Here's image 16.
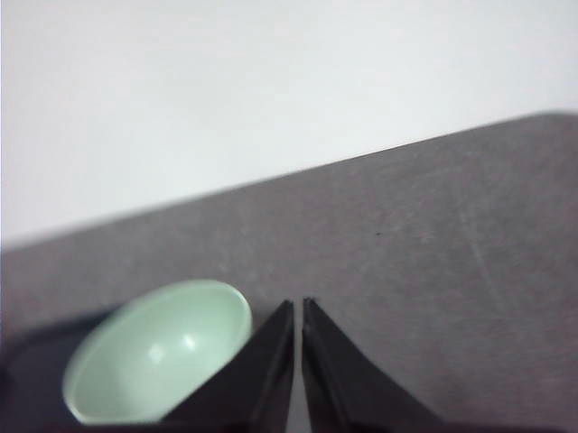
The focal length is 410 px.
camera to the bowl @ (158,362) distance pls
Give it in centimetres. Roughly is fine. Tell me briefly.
I'd say 36 cm.
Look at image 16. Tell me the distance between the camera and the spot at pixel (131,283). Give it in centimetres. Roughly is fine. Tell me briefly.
The depth is 50 cm.
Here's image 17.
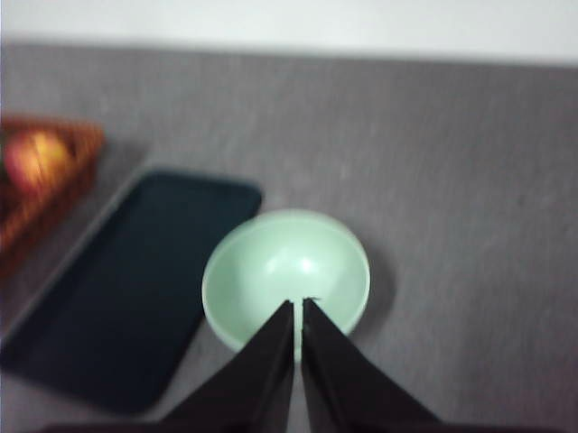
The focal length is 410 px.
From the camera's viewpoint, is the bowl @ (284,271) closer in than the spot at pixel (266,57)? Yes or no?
Yes
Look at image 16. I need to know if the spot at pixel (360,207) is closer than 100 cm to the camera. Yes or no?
Yes
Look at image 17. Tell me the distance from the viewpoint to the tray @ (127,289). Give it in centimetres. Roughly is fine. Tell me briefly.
Maybe 40 cm.
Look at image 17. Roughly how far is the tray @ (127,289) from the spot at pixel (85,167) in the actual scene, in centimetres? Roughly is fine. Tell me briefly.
16 cm
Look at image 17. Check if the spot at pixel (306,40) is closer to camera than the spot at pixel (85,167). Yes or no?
No
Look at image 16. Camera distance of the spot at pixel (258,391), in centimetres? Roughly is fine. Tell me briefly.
I'd estimate 8 cm.
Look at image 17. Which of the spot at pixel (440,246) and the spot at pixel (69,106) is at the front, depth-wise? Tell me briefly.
The spot at pixel (440,246), it seems.
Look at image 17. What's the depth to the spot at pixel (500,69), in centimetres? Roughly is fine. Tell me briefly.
It's roughly 58 cm from the lens.
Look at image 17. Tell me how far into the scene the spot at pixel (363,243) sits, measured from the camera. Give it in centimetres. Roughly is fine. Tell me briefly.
Looks like 41 cm.
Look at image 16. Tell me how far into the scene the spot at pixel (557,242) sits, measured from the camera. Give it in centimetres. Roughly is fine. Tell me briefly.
Approximately 37 cm.
